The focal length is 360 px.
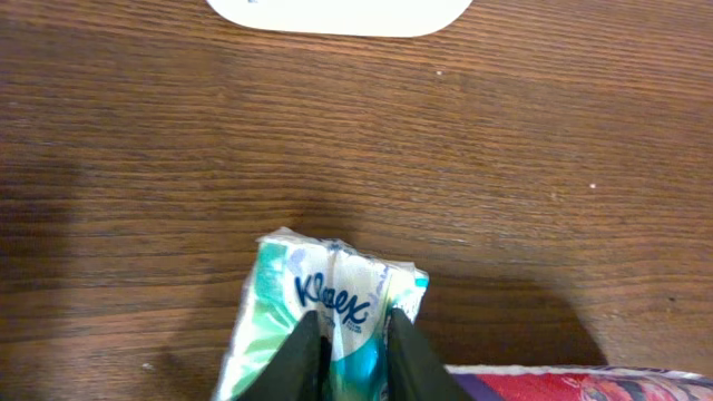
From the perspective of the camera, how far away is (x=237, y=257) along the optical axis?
0.126 metres

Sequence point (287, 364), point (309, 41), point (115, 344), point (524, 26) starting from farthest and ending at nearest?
point (524, 26), point (309, 41), point (115, 344), point (287, 364)

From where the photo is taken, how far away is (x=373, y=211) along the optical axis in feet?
0.455

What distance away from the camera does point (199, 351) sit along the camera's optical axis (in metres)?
0.122

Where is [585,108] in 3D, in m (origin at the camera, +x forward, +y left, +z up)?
(0.165, -0.104, 0.043)

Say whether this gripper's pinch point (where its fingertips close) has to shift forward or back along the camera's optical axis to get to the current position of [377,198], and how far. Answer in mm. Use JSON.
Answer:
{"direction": "forward", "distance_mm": 44}

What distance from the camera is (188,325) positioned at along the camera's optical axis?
12.2cm

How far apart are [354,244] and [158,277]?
6.8 centimetres

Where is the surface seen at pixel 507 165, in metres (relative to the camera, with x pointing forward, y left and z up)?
(0.153, -0.063, 0.015)

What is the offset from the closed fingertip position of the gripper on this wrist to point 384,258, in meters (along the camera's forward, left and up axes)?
(0.043, -0.011, 0.012)

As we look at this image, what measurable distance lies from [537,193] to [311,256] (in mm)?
111

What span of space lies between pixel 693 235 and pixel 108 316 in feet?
0.829

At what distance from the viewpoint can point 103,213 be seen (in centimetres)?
11.8

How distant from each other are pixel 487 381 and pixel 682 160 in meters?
0.161

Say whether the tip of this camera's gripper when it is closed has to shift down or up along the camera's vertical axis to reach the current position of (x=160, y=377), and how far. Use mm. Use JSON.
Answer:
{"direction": "down", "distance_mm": 25}

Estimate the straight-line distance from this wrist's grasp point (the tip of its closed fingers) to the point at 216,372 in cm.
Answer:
6.0

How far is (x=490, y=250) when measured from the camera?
0.149m

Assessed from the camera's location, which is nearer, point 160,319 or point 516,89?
point 160,319

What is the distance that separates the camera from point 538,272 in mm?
154

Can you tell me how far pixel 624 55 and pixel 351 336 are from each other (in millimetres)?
186

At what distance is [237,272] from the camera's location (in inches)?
4.97

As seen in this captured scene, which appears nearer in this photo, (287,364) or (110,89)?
(287,364)

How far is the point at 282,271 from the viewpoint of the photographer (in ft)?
0.308

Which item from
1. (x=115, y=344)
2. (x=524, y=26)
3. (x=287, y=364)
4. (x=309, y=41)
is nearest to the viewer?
(x=287, y=364)

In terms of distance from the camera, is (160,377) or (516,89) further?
(516,89)

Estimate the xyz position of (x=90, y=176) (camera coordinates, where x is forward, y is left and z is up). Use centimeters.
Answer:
(11.7, 8.8, 0.8)

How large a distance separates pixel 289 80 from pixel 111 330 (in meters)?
0.104
